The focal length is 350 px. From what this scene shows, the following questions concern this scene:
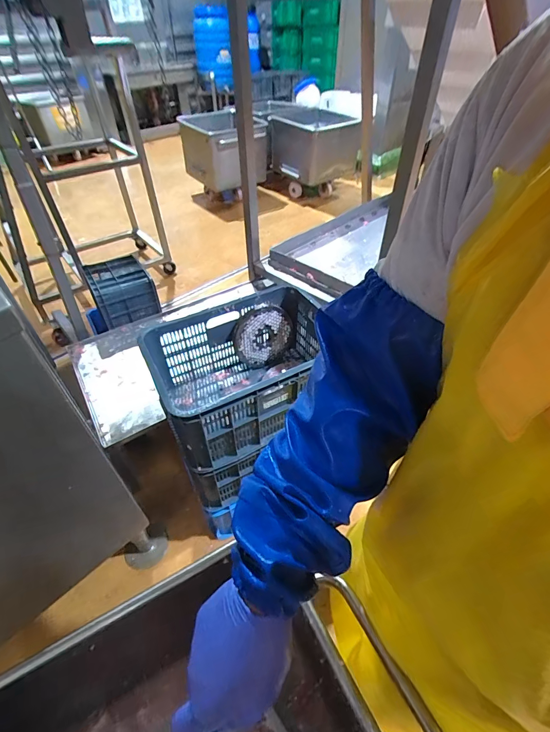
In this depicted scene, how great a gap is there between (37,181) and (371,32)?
72.09 inches

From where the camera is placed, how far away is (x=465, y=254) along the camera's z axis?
21.6cm

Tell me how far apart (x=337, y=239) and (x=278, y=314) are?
1.087 meters

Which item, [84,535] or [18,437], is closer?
[18,437]

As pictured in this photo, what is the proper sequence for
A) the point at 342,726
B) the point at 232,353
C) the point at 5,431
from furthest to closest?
the point at 232,353
the point at 342,726
the point at 5,431

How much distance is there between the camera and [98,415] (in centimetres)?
127.6

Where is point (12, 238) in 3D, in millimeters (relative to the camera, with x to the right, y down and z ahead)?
(-1519, -738, 2040)

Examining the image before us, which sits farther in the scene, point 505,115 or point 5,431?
point 5,431

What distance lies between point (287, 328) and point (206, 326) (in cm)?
27.3

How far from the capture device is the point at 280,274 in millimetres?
1756

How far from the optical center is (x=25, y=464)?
2.331 feet

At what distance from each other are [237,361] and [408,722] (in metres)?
0.971

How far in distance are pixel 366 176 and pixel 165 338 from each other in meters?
2.123

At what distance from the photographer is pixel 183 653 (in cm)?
86.6

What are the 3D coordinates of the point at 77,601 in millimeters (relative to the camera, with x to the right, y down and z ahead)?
(-616, 736, 1100)

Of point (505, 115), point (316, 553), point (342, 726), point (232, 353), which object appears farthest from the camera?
point (232, 353)

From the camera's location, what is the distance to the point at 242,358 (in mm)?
1169

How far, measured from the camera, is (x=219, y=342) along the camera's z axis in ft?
3.724

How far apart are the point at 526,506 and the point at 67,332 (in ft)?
7.362

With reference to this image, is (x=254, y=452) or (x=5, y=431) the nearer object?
(x=5, y=431)

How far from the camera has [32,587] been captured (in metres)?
0.887

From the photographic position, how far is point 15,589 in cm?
85.2

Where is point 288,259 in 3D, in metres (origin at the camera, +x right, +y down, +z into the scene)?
(0.070, -0.542, 1.803)
